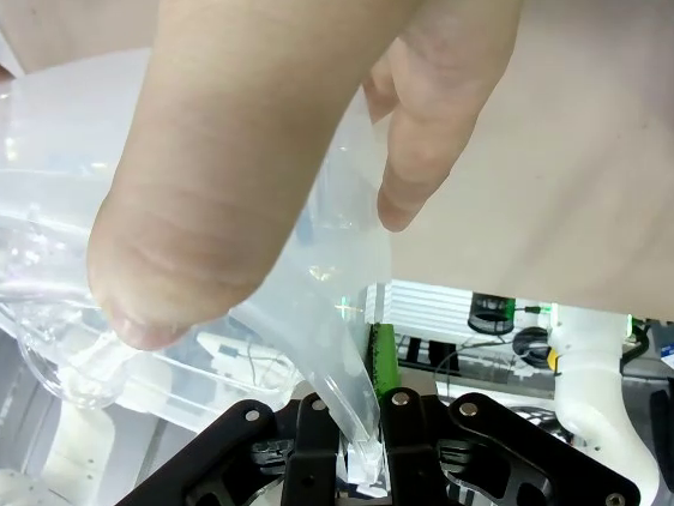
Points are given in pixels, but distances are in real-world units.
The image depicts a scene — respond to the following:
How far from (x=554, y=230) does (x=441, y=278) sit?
169 millimetres

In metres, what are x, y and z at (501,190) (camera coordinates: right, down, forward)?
(0.153, -0.059, 0.383)

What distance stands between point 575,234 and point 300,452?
0.400 metres

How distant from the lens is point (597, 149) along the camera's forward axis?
307 mm

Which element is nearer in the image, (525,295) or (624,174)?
(624,174)

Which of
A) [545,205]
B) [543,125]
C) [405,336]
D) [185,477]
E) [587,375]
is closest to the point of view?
[185,477]

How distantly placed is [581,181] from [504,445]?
327 millimetres

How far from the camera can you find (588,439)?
0.511m

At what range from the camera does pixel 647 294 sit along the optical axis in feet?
1.420

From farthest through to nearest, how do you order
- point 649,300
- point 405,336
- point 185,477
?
point 405,336, point 649,300, point 185,477

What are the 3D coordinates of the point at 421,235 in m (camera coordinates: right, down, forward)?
(0.094, -0.019, 0.477)

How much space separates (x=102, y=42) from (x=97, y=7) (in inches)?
1.68

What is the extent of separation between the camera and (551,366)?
0.824 m

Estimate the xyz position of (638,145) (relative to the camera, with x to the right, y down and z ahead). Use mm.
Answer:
(245, -88, 287)

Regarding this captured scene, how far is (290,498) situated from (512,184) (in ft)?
1.174

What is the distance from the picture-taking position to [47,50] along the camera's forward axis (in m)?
0.378

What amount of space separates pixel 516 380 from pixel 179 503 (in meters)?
1.070

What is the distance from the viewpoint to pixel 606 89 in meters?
0.261

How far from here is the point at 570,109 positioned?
11.36 inches

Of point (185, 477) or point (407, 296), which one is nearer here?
point (185, 477)

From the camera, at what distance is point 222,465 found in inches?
3.57

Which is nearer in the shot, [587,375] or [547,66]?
[547,66]

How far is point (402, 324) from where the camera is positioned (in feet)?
3.295
